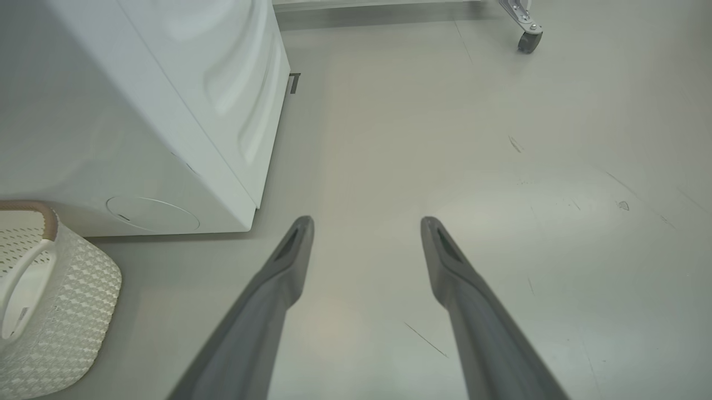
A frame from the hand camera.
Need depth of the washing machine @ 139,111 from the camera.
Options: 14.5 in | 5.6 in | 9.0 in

9.0 in

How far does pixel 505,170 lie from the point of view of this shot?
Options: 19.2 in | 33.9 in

19.2 in

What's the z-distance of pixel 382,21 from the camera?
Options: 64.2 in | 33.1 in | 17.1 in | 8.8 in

33.1 in

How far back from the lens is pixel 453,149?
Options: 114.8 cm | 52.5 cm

52.5 cm

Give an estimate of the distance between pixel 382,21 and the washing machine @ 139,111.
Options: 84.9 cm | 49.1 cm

84.9 cm

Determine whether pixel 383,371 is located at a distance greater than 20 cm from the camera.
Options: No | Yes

Yes

